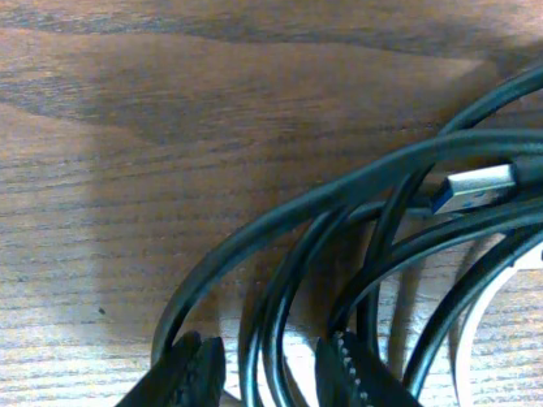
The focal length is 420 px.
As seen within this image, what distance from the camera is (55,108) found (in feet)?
0.299

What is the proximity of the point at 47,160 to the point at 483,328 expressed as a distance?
10.9cm

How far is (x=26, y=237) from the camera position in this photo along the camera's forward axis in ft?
0.316

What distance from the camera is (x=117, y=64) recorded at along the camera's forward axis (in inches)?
3.54

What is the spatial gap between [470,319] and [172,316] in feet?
0.232

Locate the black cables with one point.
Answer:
(373,174)

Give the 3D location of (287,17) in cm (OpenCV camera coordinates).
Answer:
(0.3, -3.9, 8.9)

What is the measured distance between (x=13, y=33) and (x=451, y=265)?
0.109 meters

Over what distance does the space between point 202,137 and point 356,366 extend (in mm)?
56

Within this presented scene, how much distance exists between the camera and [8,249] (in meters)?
0.097

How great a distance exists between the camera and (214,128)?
9.3 cm

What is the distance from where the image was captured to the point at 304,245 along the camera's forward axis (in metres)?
0.094

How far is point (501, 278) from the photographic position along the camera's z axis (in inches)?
3.88

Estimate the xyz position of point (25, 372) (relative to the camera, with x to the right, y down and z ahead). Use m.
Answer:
(-0.060, 0.042, 0.102)

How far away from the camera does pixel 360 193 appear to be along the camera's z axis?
9.2 centimetres
